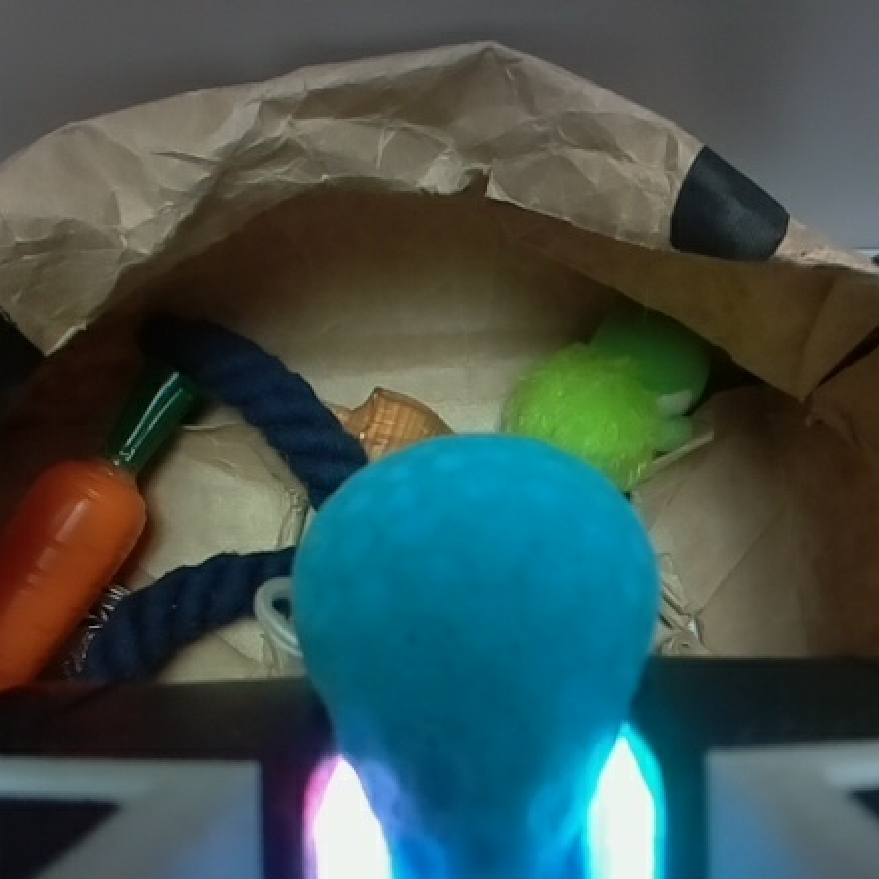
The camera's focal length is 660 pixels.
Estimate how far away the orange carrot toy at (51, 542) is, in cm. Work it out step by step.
Physical size ≈ 2.9 cm
Opposite edges: (11, 515), (108, 581)
Size in the image = √((108 − 11)² + (581 − 515)²) = 117 px
Depth = focal length × physical size ÷ size in the image = 660 × 2.9 ÷ 117 = 16.4 cm
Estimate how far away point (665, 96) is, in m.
0.151
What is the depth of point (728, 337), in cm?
15.7
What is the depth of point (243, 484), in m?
0.195
